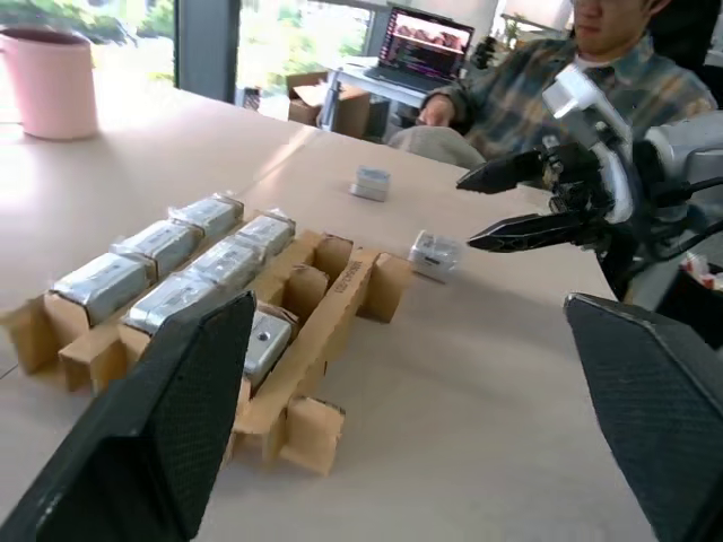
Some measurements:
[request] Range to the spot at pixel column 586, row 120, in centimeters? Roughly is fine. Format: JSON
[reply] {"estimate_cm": 29}
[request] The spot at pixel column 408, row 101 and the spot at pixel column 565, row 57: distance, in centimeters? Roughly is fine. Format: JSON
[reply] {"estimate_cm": 45}
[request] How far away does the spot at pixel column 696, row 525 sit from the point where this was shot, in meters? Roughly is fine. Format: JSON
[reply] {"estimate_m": 0.06}
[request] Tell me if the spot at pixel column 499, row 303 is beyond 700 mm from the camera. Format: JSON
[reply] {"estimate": false}
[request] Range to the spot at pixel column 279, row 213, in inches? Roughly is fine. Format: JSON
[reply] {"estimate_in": 13}
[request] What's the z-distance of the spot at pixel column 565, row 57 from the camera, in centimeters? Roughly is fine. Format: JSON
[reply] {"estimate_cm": 98}
